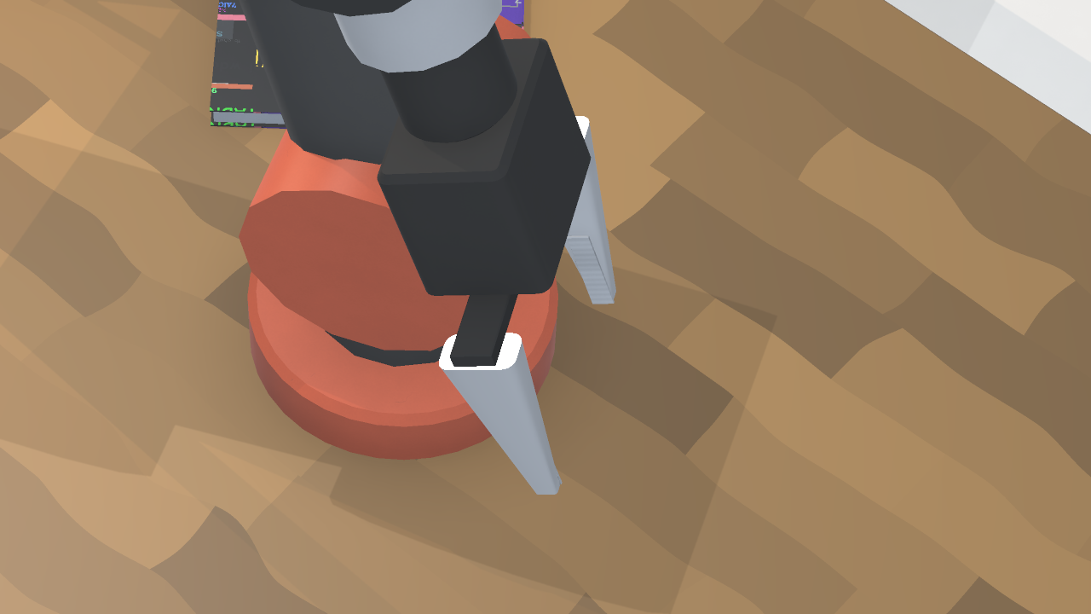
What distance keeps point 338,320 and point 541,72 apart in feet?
1.146

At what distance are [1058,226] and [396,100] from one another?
0.580 meters

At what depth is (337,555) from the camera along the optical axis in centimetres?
154.0

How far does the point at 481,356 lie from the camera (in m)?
1.175

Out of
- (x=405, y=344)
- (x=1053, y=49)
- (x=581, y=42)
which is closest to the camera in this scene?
(x=405, y=344)

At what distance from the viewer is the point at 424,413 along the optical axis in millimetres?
1542

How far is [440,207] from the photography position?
1.162m

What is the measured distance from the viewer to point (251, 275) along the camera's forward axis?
5.197ft

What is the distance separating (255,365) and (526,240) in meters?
0.443

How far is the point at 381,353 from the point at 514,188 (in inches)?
15.95

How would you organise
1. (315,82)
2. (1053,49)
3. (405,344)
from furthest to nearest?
(1053,49)
(405,344)
(315,82)

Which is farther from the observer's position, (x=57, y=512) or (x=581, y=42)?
(x=581, y=42)

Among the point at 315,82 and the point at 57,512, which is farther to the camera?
the point at 57,512

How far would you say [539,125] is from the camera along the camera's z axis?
1176 millimetres

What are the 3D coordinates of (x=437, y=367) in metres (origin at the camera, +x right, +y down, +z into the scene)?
(-0.047, 0.027, 1.555)

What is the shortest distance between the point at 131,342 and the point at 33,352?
0.044 m

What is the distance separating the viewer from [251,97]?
1.666m

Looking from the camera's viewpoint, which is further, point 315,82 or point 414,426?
point 414,426

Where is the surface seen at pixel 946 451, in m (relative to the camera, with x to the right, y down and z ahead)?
(0.180, 0.065, 1.582)

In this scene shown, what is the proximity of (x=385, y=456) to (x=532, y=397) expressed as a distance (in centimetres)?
37.1

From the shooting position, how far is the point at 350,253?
1.463m

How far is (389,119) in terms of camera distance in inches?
56.01

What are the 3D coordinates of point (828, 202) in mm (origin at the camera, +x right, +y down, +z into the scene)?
(133, -49, 1659)
